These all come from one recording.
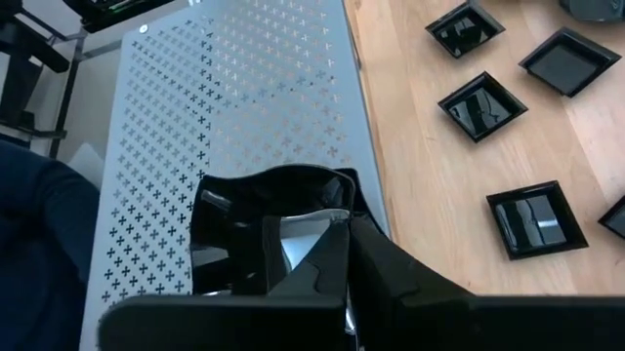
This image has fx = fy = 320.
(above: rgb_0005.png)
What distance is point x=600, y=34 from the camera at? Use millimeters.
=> approximately 333 mm
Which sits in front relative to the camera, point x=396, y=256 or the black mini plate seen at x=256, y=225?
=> point x=396, y=256
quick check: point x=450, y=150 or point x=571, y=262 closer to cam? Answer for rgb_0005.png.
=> point x=571, y=262
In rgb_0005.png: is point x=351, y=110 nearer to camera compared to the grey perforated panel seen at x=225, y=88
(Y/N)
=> Y
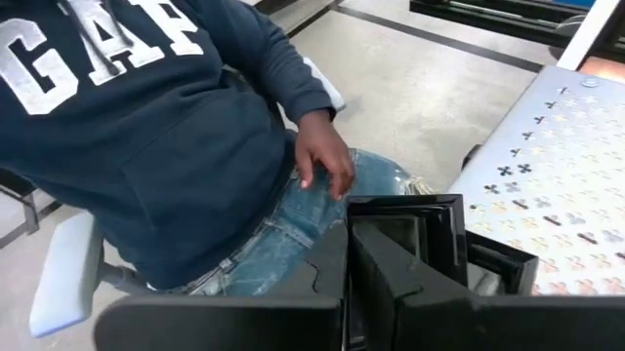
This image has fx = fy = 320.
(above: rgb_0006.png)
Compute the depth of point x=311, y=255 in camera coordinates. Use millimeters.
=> approximately 77 mm
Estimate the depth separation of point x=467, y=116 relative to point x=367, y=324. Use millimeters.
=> approximately 1347 mm
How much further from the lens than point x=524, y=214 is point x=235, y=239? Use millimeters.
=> approximately 356 mm
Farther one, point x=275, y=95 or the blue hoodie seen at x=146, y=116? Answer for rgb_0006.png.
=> point x=275, y=95
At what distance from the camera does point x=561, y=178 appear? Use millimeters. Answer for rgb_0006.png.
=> approximately 171 mm
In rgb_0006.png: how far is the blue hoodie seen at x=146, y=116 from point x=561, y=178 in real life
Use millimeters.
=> approximately 459 mm
